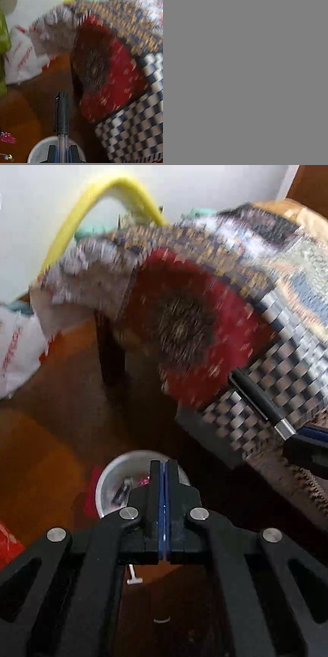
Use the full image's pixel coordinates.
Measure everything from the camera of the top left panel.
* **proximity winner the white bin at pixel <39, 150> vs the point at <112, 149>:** The point at <112, 149>.
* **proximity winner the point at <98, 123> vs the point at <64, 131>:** The point at <64, 131>.
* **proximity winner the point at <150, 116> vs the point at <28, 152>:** The point at <150, 116>.
